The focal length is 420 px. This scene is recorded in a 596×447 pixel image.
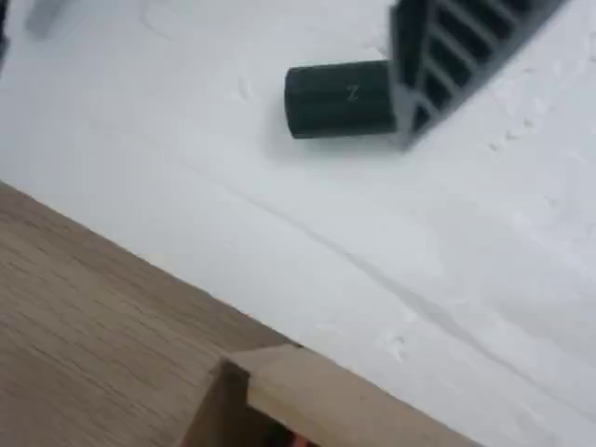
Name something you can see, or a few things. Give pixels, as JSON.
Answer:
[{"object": "wooden table", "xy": [85, 298]}, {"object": "black sleeve", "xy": [340, 98]}]

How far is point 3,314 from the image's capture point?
0.21 metres

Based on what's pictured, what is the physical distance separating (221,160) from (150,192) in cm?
4.0

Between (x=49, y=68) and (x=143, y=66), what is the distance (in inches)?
1.93

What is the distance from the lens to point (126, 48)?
0.22m

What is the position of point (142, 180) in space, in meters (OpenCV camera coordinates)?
(-0.086, -0.023, 0.218)

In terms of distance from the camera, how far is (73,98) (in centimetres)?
21.8

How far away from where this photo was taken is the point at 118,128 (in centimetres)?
21.8

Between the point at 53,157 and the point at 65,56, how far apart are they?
0.176ft

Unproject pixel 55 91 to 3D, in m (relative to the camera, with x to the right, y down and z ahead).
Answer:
(-0.131, -0.069, 0.218)

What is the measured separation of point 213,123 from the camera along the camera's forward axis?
21.9 centimetres

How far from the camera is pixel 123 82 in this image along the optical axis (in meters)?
0.22

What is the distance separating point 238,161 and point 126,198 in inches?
2.40

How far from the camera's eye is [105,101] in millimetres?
219

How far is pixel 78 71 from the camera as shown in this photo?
8.62 inches
